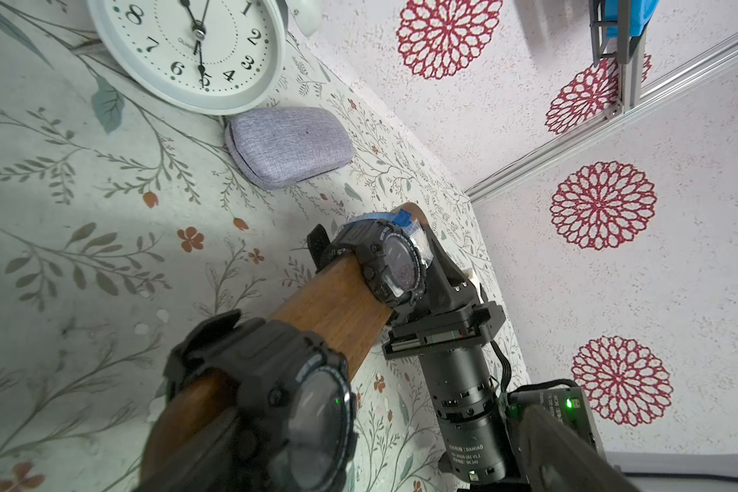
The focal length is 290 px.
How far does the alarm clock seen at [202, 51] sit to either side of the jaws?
Best guess: 119 mm left.
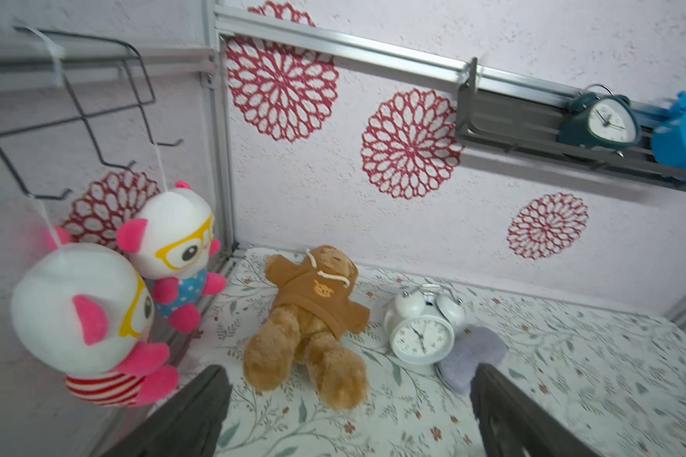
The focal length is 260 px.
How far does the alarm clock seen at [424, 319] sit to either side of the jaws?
Best guess: 105 mm right.
